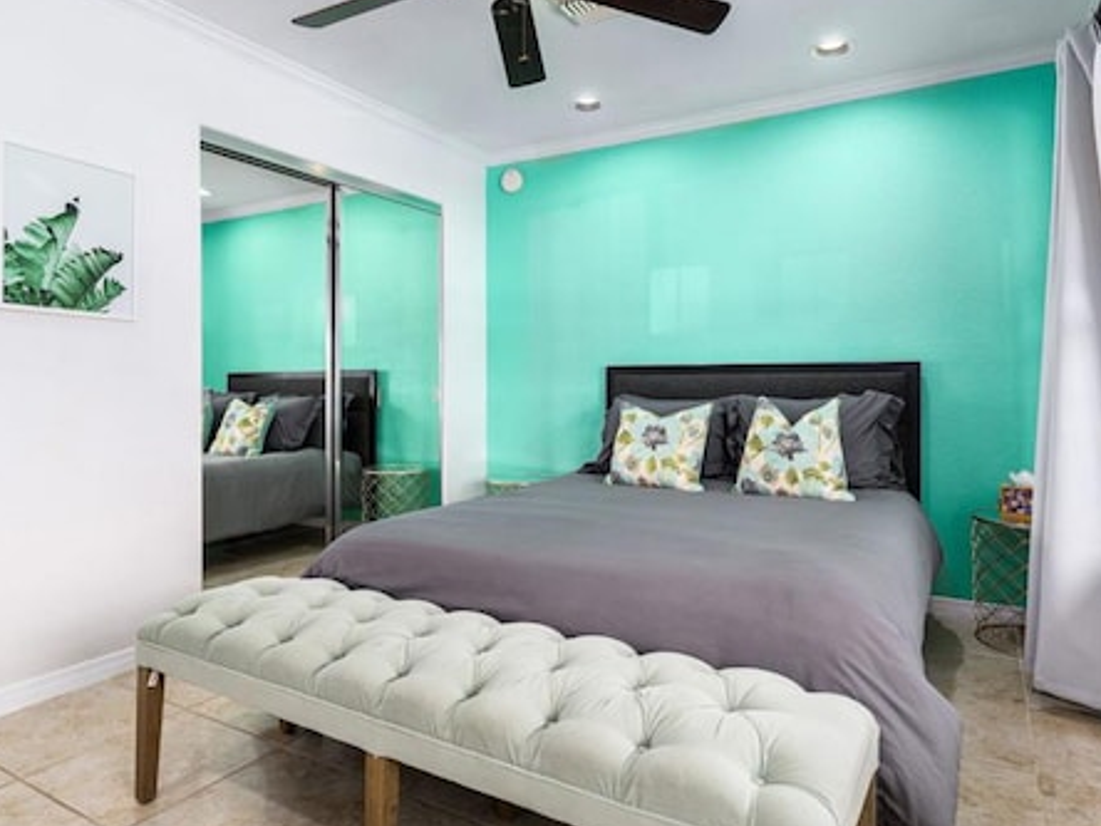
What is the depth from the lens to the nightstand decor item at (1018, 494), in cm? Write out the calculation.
Edge pixels: (1018, 470), (1013, 524)
True size across the view ≈ 22.3 cm
Apparent size = √((1018 - 1013)² + (524 - 470)²) = 54 px
Focal length ≈ 730 px
Depth = focal length · true size / apparent size = 730 · 22.3 / 54 = 301.5 cm
